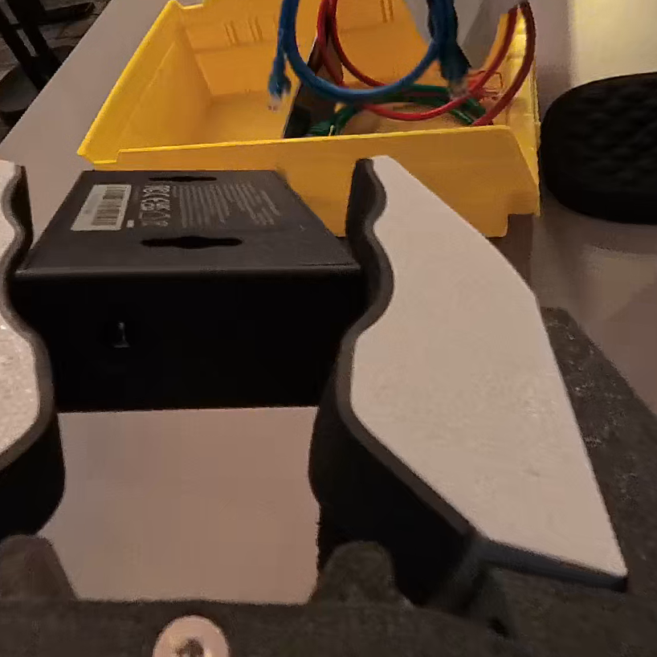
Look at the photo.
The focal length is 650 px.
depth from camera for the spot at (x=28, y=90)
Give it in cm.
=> 197.0 cm.
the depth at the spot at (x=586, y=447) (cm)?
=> 8.1 cm.
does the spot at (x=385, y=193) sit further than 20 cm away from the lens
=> No.
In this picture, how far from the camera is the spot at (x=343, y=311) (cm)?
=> 10.4 cm.
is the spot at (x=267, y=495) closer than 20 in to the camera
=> Yes.
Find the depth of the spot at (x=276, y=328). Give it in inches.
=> 4.1 in.
